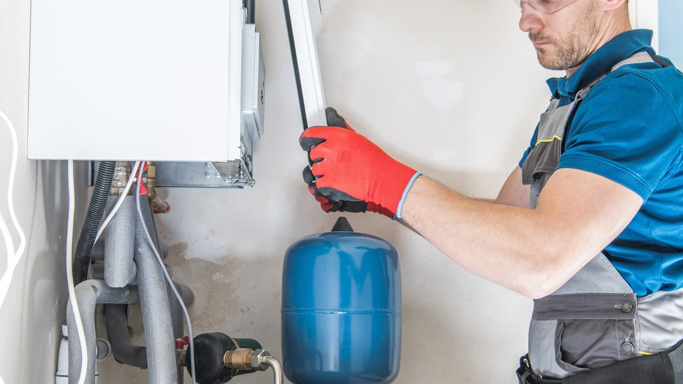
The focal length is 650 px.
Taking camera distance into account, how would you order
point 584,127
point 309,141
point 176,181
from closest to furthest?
point 584,127
point 309,141
point 176,181

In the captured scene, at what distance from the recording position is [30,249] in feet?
3.14

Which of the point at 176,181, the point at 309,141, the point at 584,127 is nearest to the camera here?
the point at 584,127

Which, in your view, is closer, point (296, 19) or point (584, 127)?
point (584, 127)

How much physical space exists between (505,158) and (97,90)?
982mm

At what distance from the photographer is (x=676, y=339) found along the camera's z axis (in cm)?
99

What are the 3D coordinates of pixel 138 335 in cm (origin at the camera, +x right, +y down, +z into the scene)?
(-46, 32, 145)

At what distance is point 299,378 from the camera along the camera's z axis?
1.21 m

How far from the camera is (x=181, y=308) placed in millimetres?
1359

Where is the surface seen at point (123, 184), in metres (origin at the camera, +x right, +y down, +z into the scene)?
(-0.36, -0.01, 1.05)

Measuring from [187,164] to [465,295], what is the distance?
0.72 meters

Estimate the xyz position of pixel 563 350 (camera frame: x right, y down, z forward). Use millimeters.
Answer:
(345, 247, 1012)

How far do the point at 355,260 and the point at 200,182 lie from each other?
40 centimetres

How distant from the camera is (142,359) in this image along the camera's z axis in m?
1.20

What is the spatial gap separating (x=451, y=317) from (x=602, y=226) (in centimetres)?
73

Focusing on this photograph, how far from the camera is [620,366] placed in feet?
3.15

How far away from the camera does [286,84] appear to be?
1.55 meters

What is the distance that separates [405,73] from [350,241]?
55 centimetres

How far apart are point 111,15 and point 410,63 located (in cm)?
80

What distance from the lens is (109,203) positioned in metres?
1.06

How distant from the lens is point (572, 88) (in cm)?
109

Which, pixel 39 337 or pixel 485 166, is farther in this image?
pixel 485 166

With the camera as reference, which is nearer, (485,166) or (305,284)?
(305,284)
